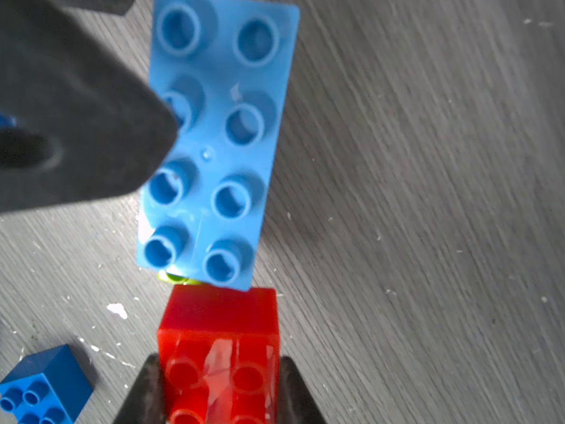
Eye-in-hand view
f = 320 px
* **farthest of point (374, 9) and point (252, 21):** point (374, 9)
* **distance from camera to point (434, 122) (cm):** 12.7
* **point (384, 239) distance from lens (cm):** 14.2
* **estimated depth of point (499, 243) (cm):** 14.2
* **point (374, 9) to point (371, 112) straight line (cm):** 3.3
